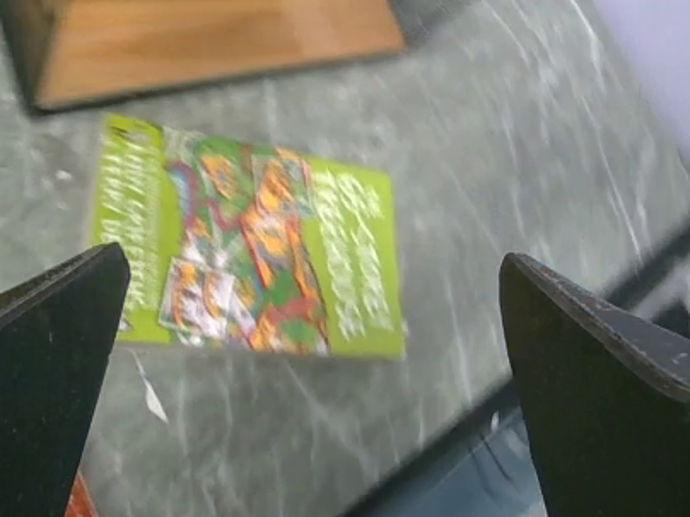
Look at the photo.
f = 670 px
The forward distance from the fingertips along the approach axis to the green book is 14.7 cm.
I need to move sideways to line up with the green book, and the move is 4.2 cm left.
